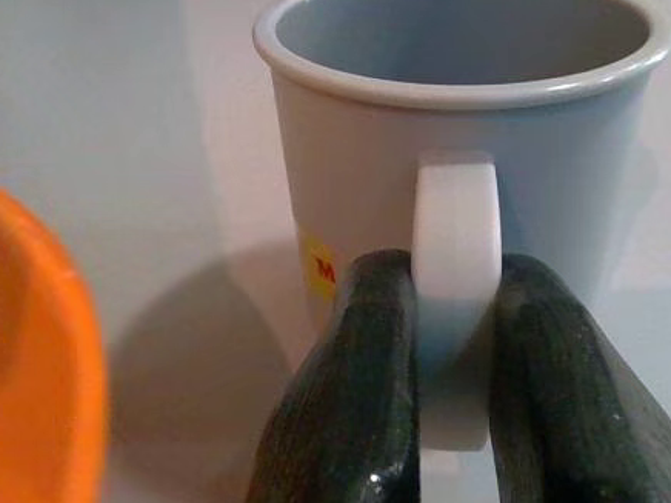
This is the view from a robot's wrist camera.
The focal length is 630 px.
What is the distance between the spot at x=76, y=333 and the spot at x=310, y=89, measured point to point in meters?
~0.068 m
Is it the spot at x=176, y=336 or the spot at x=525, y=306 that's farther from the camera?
the spot at x=176, y=336
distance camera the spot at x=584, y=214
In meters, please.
The camera is 0.121 m from the spot at x=584, y=214.
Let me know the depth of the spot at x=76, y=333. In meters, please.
0.130 m.
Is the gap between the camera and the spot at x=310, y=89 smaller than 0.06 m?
No.
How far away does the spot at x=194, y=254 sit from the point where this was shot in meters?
About 0.206 m.
